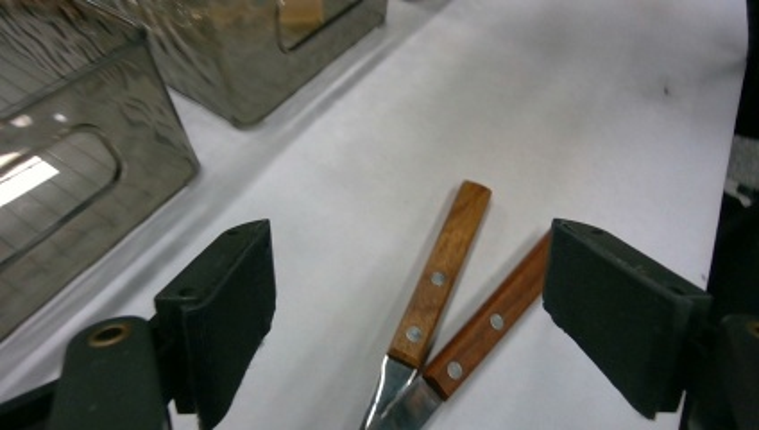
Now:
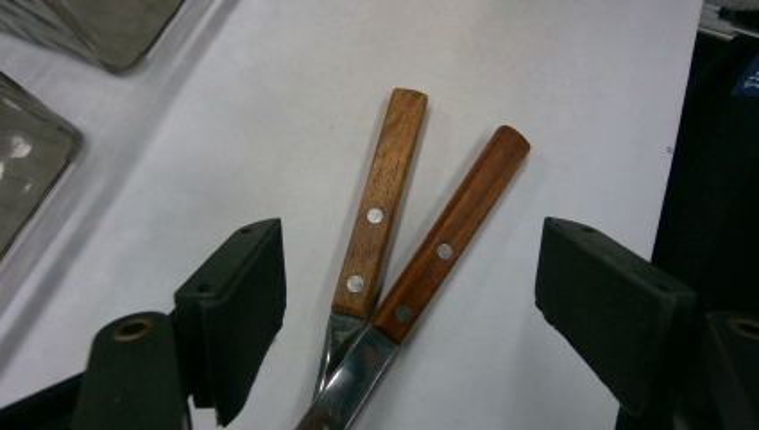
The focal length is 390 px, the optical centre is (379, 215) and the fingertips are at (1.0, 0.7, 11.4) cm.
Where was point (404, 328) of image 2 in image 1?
[453, 384]
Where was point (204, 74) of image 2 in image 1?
[307, 141]
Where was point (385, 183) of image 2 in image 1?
[450, 254]
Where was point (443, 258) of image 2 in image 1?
[494, 328]
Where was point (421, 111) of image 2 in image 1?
[485, 202]
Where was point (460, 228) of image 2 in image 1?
[512, 304]
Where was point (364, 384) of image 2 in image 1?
out of view
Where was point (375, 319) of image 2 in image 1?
[426, 371]
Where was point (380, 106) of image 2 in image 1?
[449, 193]
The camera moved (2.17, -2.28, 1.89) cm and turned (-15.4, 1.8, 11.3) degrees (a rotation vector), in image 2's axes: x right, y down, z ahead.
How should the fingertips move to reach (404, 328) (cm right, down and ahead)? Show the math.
Same point in image 1: (453, 384)
Lens distortion: small
Without the rotation = (453, 384) rotated by (15.4, -1.8, -11.3) degrees = (455, 255)
Parallax in y = 255 - 328 = -73 px
Pixels from centre = 255 - 215 = 40 px
Depth = (focal length × move down - pixels from centre × move ahead) / parallax = (390 × (-2.28) - 40 × 1.89) / (-73) = (-889.2 - 75.6) / (-73) = -964.8 / (-73) = 13.2 cm
Right of the camera = (x - centre x) × depth / focal length = (404 - 379) × 13.2 / 390 = 0.8 cm
Down from the camera = (y - centre y) × depth / focal length = (328 - 215) × 13.2 / 390 = 3.8 cm
Offset = (right, down, depth) - fingertips = (0.8, 3.8, 13.2) - (1.0, 0.7, 11.4) = (-0.2, 3.1, 1.8) cm
Would the fingertips close on that exact spot? no
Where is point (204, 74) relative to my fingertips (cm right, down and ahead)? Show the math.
Same point in image 1: (307, 141)
Lens distortion: small
Without the rotation = (307, 141) rotated by (15.4, -1.8, -11.3) degrees = (262, 42)
Parallax in x = 262 - 204 = 58 px
Pixels from centre = 262 - 379 = -117 px
Depth = (focal length × move right - pixels from centre × move ahead) / parallax = (390 × 2.17 - (-117) × 1.89) / 58 = (846.3 - (-221.13)) / 58 = 1067.43 / 58 = 18.4 cm
Right of the camera = (x - centre x) × depth / focal length = (204 - 379) × 18.4 / 390 = -8.3 cm
Down from the camera = (y - centre y) × depth / focal length = (74 - 215) × 18.4 / 390 = -6.7 cm
Offset = (right, down, depth) - fingertips = (-8.3, -6.7, 18.4) - (1.0, 0.7, 11.4) = (-9.3, -7.4, 7.0) cm
Would the fingertips close on that exact spot? no
